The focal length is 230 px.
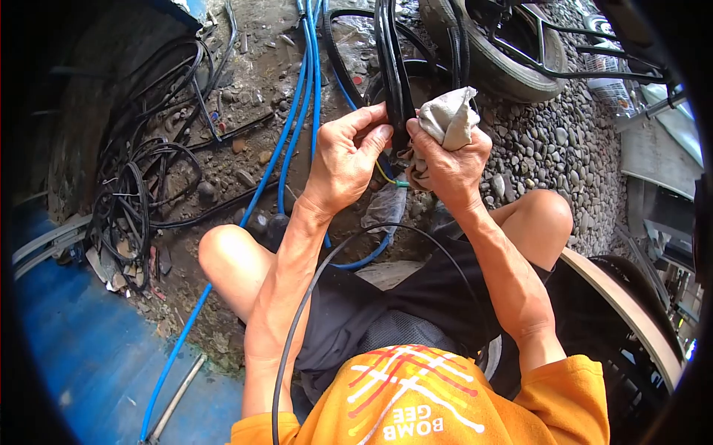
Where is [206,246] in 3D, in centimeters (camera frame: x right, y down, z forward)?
(-20.7, 2.1, 25.2)

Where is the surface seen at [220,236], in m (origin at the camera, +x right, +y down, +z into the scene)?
(-0.191, 0.006, 0.263)

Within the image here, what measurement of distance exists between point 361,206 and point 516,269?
0.51m

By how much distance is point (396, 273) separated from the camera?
1.938 ft

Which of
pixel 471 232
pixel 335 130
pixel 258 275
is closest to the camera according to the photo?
pixel 335 130

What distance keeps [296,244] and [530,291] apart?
30.4 centimetres

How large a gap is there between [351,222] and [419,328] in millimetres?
424

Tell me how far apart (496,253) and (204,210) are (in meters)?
0.83

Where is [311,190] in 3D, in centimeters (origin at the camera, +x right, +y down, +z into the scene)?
(-5.2, -4.2, 22.7)

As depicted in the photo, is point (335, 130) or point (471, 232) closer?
point (335, 130)

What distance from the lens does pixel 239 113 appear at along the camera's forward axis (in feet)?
1.95

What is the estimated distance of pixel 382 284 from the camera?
0.54 m

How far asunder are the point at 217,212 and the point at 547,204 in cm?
85.5

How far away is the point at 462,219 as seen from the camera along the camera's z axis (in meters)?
0.25

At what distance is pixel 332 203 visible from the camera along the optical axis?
0.726 feet

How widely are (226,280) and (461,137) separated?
32.4 cm

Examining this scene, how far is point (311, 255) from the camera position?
0.25 meters

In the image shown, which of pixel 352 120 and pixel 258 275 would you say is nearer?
pixel 352 120

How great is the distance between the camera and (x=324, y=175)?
21.3 cm

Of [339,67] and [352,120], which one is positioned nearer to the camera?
[352,120]

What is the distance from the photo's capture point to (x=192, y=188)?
63.6 cm

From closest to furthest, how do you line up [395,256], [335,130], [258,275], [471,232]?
[335,130] → [471,232] → [258,275] → [395,256]

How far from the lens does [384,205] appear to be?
679 mm
